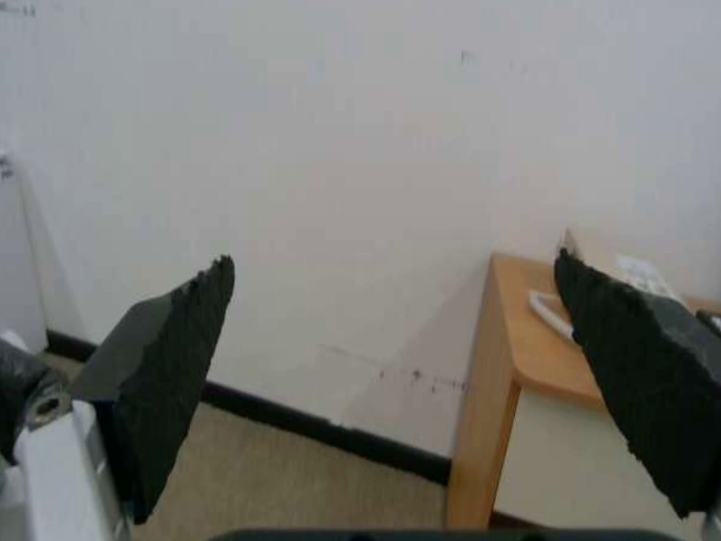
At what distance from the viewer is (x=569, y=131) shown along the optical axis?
0.662m

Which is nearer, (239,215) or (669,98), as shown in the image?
(669,98)

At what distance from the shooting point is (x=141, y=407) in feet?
0.244

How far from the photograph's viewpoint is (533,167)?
0.691m

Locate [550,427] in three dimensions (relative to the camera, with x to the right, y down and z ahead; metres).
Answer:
(0.226, 0.140, 0.465)

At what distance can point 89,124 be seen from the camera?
87.7 centimetres

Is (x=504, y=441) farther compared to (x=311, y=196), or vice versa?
(x=311, y=196)

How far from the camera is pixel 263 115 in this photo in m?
0.779

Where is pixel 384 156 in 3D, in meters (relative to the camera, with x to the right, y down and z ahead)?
(0.045, -0.162, 0.747)

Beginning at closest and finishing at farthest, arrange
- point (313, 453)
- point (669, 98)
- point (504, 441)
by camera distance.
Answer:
1. point (504, 441)
2. point (669, 98)
3. point (313, 453)

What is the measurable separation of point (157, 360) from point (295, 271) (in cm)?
78.9

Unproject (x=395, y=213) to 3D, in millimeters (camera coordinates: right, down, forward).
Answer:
(69, -84, 772)

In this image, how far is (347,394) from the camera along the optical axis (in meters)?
0.927

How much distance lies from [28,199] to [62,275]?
155 millimetres

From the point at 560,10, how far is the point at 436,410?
62.1cm

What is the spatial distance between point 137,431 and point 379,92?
0.699 meters

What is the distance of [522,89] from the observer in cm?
66.0

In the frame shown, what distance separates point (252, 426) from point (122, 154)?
22.32 inches

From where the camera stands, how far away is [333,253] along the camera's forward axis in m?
0.828

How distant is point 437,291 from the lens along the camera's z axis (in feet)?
2.618

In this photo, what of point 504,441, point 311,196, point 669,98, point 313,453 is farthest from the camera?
point 313,453

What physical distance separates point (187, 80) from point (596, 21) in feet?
2.427

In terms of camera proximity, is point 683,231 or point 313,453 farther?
point 313,453
